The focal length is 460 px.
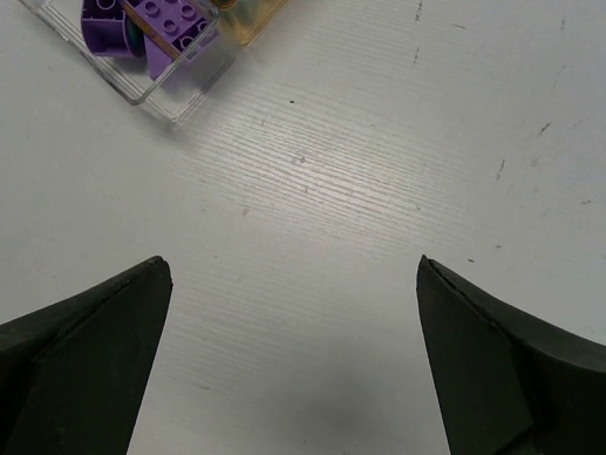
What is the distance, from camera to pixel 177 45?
303 millimetres

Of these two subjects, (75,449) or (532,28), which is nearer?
(75,449)

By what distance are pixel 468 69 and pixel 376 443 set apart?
276 mm

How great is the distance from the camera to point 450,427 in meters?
0.116

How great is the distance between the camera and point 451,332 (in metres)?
0.113

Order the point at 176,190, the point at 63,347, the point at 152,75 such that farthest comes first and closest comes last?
the point at 176,190 > the point at 152,75 > the point at 63,347

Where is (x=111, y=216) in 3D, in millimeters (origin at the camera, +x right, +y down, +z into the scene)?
(-143, -9, 346)

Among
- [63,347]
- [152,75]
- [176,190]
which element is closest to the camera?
[63,347]

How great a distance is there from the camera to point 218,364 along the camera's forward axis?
13.10 inches

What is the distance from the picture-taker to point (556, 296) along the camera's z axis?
0.317 meters

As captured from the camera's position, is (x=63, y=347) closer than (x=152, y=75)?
Yes

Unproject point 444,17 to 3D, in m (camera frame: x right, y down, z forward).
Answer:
(0.106, -0.157, 0.336)

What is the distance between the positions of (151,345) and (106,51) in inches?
10.41

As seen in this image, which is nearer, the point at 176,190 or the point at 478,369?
the point at 478,369

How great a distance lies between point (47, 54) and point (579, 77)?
1.327 ft

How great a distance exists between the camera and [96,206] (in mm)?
347

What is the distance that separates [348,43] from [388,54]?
31 millimetres

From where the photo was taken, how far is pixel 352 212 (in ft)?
1.088

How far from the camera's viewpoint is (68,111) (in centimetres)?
35.4

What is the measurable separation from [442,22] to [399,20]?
3.2 centimetres

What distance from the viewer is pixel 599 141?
1.054 ft

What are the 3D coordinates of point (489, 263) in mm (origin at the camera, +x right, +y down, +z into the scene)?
(132, 25, 322)

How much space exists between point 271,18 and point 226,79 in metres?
0.057
